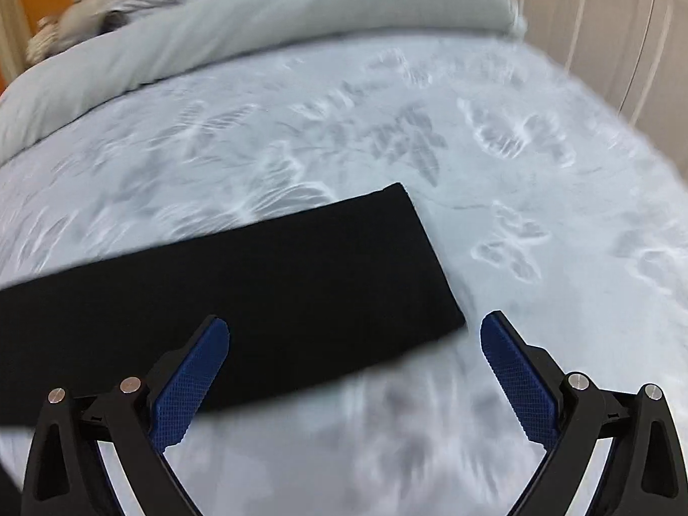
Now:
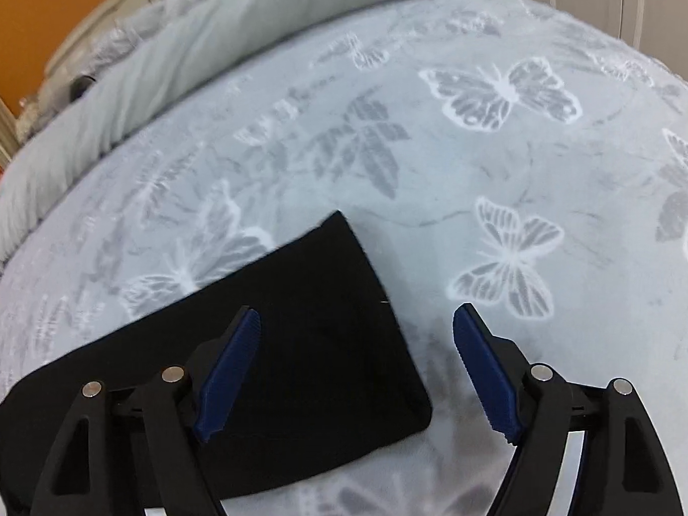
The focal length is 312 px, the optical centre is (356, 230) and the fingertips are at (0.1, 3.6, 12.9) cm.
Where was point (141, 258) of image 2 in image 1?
[186, 188]
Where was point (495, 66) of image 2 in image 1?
[516, 111]
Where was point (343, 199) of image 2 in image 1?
[397, 177]
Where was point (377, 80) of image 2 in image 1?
[422, 96]
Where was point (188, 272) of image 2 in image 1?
[246, 206]
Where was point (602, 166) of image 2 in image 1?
[582, 200]
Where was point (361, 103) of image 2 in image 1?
[410, 111]
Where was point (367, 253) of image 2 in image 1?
[419, 217]
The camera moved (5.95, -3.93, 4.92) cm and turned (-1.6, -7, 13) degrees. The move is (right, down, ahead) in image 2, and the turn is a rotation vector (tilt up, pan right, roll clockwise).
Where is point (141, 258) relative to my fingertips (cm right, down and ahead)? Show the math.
In image 1: (186, 188)
Lens distortion: too large to triangulate
Estimated depth ≈ 23.5 cm
Right of the camera ≈ -19.6 cm
Down from the camera ≈ 2.6 cm
From the fingertips = (right, down, depth) - fingertips = (-19.6, 2.6, 23.5) - (0.1, 3.6, 12.9) = (-19.7, -1.0, 10.6) cm
If I closed now, would that point be between the fingertips? no
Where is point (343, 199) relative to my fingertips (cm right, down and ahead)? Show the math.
In image 1: (397, 177)
Lens distortion: small
With the camera's turn undone = (397, 177) rotated by (1.6, 7, -13) degrees = (422, 154)
Shift in x = 422 - 343 = 79 px
Pixels from centre = 422 - 356 = 66 px
Depth = (focal length × move right - pixels from centre × move ahead) / shift = (312 × 5.95 - 66 × 4.92) / 79 = (1856.4 - 324.72) / 79 = 1531.68 / 79 = 19.4 cm
Right of the camera = (x - centre x) × depth / focal length = (343 - 356) × 19.4 / 312 = -0.8 cm
Down from the camera = (y - centre y) × depth / focal length = (199 - 230) × 19.4 / 312 = -1.9 cm
From the fingertips = (right, down, depth) - fingertips = (-0.8, -1.9, 19.4) - (0.1, 3.6, 12.9) = (-0.9, -5.5, 6.5) cm
If I closed now, would that point be between the fingertips? no
